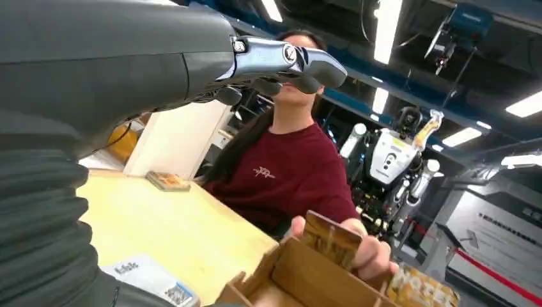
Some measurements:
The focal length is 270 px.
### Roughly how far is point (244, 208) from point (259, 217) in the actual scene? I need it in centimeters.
I'd say 4.7 cm.

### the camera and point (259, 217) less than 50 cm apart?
no

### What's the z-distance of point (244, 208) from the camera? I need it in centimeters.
Depth: 72.6 cm.

